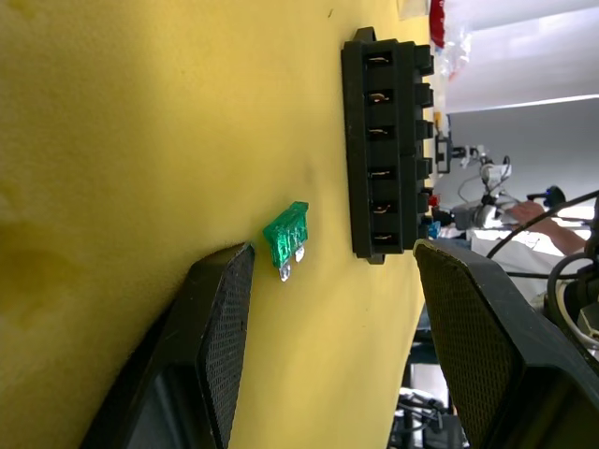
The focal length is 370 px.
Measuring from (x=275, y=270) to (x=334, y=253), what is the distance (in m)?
0.057

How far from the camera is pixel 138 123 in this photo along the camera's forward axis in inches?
2.71

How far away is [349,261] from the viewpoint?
18.7cm

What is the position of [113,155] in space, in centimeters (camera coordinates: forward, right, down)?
(6.4, -3.3, -1.1)

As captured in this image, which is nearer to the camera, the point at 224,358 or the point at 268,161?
the point at 224,358

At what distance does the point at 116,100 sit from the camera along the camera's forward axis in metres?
0.065

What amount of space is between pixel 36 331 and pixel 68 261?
1.1 cm

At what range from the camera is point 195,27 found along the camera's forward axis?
0.081 m

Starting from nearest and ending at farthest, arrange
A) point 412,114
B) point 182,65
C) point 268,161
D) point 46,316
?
point 46,316 → point 182,65 → point 268,161 → point 412,114

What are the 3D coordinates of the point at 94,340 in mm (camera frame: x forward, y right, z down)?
(62, -35, 21)

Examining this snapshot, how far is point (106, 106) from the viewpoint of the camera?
0.063 meters

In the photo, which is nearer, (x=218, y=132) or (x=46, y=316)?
(x=46, y=316)

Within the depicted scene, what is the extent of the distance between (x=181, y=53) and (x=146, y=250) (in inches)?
1.65

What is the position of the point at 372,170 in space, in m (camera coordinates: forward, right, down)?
(0.177, 0.035, -0.024)

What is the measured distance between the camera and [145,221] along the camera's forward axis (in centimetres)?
7.1

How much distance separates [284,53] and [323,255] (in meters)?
0.077

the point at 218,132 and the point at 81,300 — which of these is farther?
the point at 218,132

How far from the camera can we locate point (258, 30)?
0.103m

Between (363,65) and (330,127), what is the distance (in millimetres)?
34

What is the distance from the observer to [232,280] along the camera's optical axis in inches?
2.80

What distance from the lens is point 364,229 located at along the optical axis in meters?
0.182

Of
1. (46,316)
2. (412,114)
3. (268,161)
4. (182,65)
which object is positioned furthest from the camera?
(412,114)

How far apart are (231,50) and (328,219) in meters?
0.083
